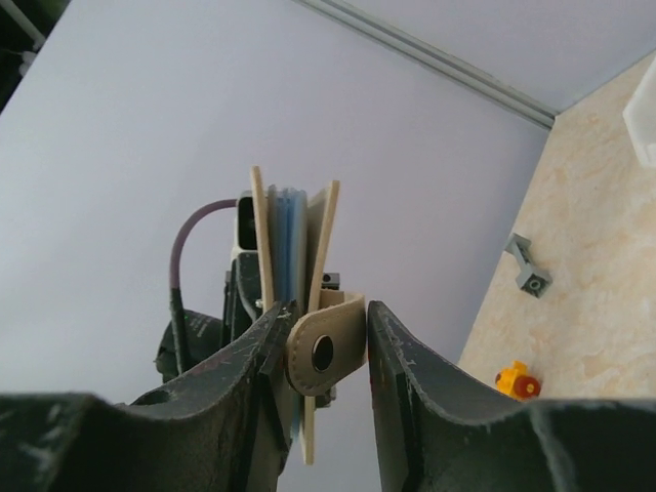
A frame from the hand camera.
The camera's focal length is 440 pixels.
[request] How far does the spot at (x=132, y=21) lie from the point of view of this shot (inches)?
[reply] Approx. 33.1 in.
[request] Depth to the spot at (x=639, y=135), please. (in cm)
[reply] Approx. 45.3 cm.
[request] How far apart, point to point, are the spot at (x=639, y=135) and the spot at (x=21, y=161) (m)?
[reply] Approx. 0.932 m.
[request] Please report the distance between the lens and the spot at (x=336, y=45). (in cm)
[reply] Approx. 86.8 cm.
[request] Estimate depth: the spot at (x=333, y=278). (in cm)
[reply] Approx. 30.1 cm.
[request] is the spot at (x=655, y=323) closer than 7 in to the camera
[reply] No.
